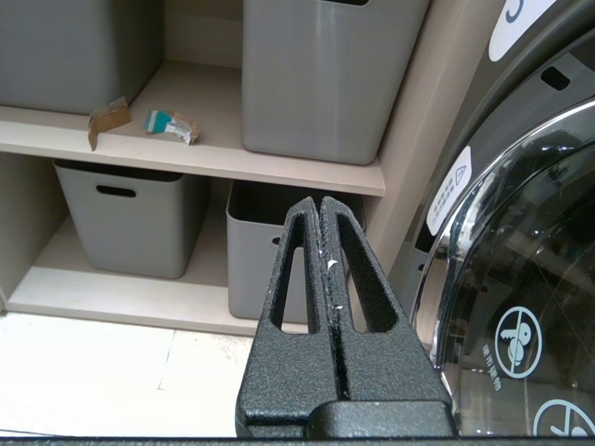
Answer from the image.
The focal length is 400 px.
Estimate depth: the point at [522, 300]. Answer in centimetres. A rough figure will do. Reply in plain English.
Measured from the camera, the point at [522, 300] is 30 centimeters away.

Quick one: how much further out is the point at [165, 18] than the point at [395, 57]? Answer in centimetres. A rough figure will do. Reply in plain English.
Seen from the camera, the point at [165, 18] lies further off than the point at [395, 57] by about 31 centimeters.

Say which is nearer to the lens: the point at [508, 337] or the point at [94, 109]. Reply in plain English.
Depth-wise, of the point at [508, 337] and the point at [94, 109], the nearer is the point at [508, 337].

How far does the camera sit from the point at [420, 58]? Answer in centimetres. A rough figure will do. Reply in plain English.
Relative to the camera, the point at [420, 58] sits at a depth of 54 centimeters.

